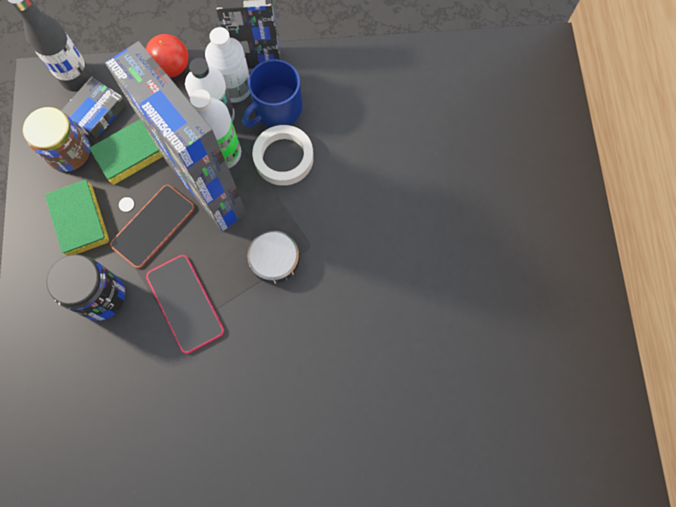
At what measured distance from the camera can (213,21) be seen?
213.1 cm

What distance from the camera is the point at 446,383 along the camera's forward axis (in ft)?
3.396

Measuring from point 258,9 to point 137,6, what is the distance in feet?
4.286

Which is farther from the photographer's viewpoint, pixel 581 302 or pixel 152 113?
pixel 581 302

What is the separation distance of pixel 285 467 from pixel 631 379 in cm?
57.5

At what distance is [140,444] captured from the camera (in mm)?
1009

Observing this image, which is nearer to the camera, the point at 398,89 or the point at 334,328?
the point at 334,328

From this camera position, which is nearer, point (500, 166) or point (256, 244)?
point (256, 244)

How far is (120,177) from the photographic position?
1.121 m

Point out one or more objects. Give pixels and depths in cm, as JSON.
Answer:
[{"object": "sponge", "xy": [125, 152], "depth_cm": 111.7}]

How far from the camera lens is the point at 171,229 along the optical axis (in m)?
1.099

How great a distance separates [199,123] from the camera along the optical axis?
2.669 ft

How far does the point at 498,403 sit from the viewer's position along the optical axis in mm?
1026

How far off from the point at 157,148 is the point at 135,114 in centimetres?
10.2

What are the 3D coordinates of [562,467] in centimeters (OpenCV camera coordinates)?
(35.1, 33.4, 99.9)

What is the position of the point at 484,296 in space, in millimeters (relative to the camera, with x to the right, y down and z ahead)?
(247, 73, 1075)

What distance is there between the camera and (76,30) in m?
2.122

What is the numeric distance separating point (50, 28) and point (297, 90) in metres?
0.411
